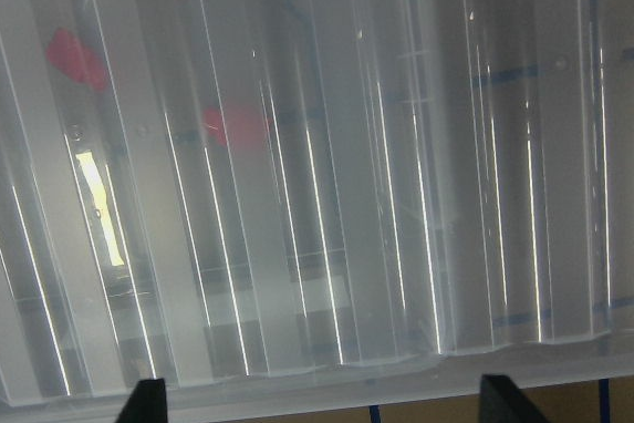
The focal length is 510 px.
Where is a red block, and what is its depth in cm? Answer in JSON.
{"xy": [74, 59], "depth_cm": 30.8}
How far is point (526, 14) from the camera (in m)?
0.289
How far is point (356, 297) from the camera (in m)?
0.332
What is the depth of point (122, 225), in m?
0.330
